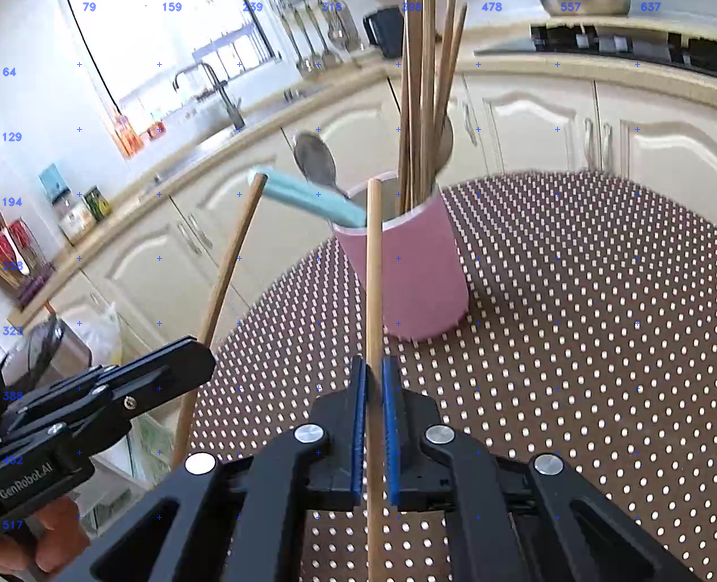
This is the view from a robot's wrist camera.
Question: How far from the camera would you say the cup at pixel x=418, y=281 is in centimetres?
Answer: 24.1

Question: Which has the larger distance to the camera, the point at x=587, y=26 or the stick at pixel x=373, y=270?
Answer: point at x=587, y=26

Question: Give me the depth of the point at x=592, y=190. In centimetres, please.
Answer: 31.6

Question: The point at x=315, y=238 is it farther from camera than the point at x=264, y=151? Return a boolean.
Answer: True

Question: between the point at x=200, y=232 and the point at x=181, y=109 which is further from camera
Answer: point at x=181, y=109

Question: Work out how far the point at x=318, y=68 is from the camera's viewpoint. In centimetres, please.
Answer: 146.4

